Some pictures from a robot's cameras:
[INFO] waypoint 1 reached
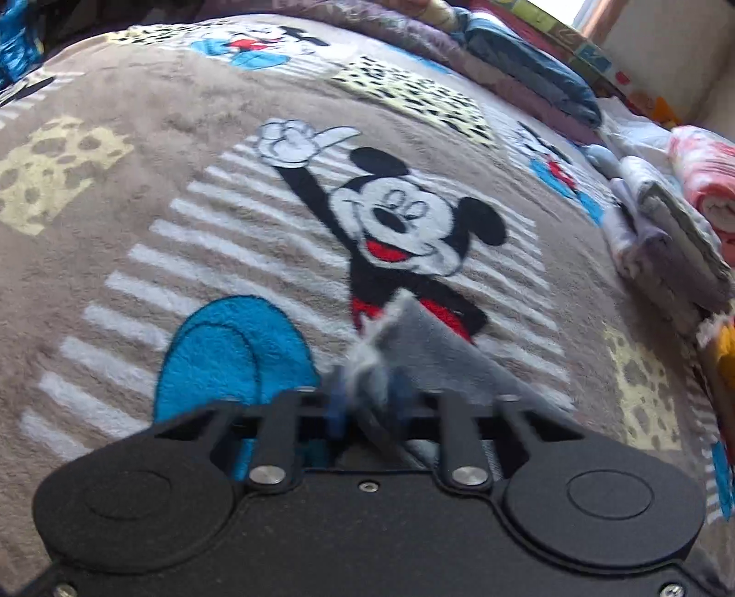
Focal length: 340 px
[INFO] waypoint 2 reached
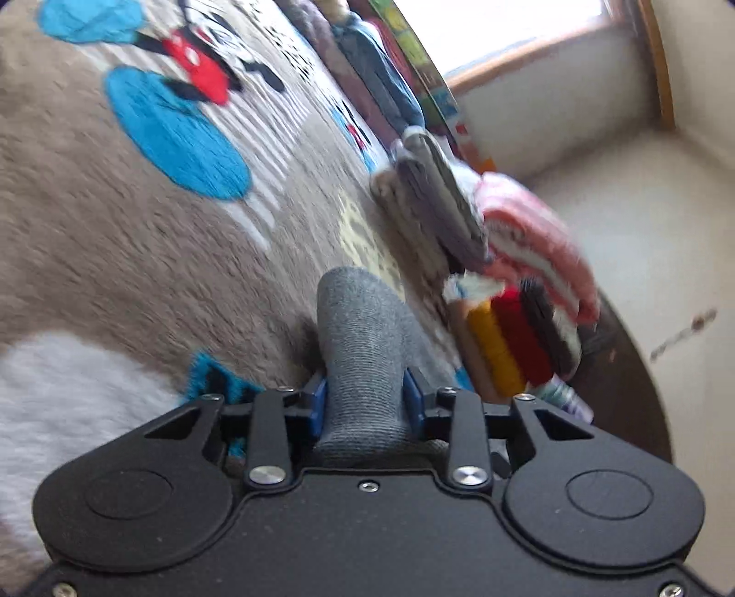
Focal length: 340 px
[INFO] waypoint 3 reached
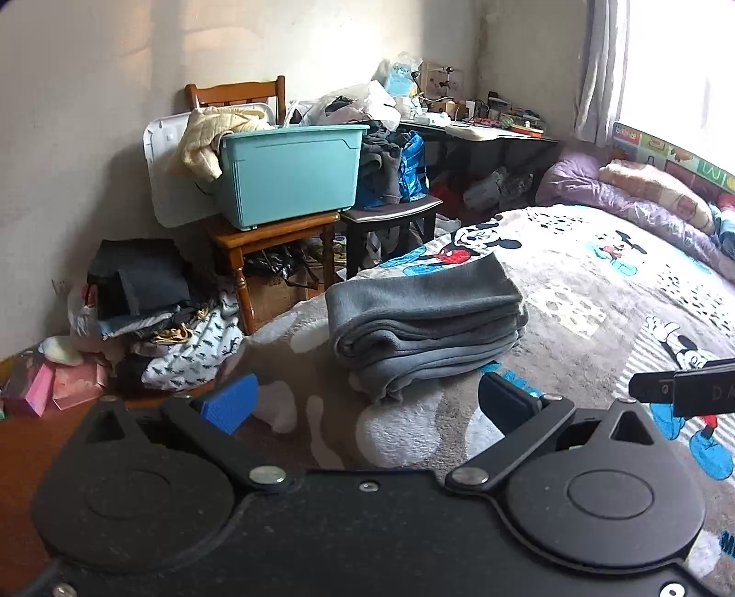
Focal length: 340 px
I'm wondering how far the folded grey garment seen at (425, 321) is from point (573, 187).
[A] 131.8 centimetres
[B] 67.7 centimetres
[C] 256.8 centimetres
[A]
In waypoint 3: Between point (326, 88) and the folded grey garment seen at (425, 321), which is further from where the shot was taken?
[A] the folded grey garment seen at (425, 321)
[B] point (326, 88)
[B]
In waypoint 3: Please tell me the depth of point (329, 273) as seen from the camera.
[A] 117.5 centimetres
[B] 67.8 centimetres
[A]
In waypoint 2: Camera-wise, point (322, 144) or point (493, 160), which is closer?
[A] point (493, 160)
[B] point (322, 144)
[B]
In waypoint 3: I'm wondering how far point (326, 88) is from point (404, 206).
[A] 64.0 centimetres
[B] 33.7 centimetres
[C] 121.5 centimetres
[A]
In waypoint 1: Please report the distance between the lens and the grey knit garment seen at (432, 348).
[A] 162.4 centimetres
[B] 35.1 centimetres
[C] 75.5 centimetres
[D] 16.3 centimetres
[D]
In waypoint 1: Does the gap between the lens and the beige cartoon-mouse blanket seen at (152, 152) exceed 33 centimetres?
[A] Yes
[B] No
[B]
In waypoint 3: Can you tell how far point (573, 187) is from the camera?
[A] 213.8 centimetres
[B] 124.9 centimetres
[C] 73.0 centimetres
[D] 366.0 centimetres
[B]
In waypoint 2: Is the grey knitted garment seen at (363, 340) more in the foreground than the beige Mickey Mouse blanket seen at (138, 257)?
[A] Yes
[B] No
[B]
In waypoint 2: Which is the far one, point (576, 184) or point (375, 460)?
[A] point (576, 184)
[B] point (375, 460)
[A]
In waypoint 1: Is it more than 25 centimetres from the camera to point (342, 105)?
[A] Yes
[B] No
[A]
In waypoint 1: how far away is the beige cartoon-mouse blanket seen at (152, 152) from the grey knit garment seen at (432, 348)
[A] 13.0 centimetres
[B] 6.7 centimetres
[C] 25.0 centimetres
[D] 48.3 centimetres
[C]
